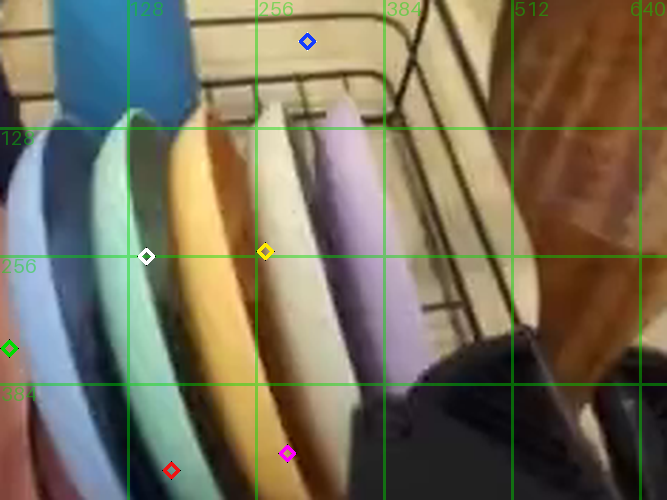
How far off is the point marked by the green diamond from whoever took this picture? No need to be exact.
45 cm
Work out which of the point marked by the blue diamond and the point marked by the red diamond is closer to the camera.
the point marked by the red diamond
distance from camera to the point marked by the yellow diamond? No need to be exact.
33 cm
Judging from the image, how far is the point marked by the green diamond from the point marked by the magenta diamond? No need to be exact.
18 cm
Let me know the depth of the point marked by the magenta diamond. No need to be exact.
32 cm
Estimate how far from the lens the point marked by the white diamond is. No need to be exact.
32 cm
